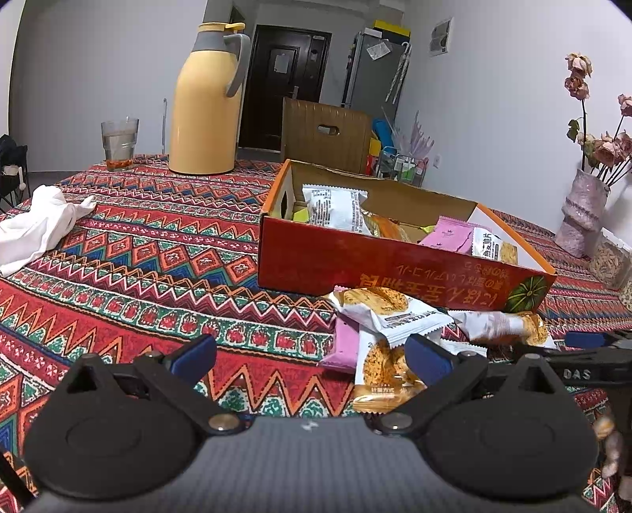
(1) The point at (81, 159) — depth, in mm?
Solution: 2299 mm.
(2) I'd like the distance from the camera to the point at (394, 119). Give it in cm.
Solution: 272 cm.
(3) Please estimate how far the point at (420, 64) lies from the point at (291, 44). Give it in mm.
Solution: 2576 mm.
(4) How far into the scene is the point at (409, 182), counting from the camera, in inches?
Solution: 75 in.
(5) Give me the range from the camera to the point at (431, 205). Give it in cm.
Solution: 44 cm.
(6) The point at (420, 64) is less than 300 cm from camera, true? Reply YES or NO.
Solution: YES.
